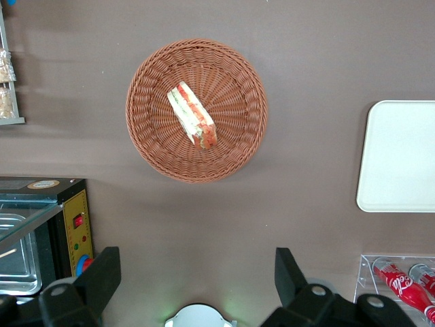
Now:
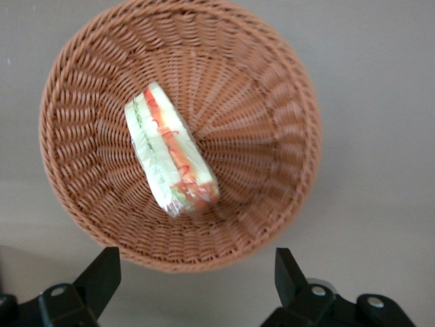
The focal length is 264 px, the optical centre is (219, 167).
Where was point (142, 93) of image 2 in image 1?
[176, 87]
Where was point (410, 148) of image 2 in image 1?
[321, 114]
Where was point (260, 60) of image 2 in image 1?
[236, 69]
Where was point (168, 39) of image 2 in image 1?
[189, 59]
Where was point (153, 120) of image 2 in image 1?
[184, 99]
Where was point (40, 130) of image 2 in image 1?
[126, 106]
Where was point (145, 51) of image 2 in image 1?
[177, 65]
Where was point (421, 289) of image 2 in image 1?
[335, 198]
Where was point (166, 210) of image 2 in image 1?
[194, 135]
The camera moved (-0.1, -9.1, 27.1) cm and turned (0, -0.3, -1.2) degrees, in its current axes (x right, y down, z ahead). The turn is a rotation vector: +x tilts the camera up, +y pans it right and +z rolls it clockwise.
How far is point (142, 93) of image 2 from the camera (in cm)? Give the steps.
In image 1: (176, 87)
Lens distortion: small
With the camera's turn undone = (176, 87) rotated by (0, 0.3, 1.2) degrees = (179, 86)
Shift in x = 179 - 142 = 37 px
Pixels from centre = 179 - 219 = -40 px
Depth = (focal length * move right - pixels from centre * move ahead) / shift = (264 * (-0.1) - (-40) * 27.1) / 37 = (-26.4 - (-1084)) / 37 = 1057.6 / 37 = 28.6 cm
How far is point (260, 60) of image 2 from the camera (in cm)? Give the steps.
In image 1: (236, 69)
Lens distortion: small
With the camera's turn undone = (236, 69) rotated by (0, 0.3, 1.2) degrees = (239, 69)
Shift in x = 239 - 260 = -21 px
Pixels from centre = 239 - 219 = 20 px
Depth = (focal length * move right - pixels from centre * move ahead) / shift = (264 * (-0.1) - 20 * 27.1) / (-21) = (-26.4 - 542) / (-21) = -568.4 / (-21) = 27.1 cm
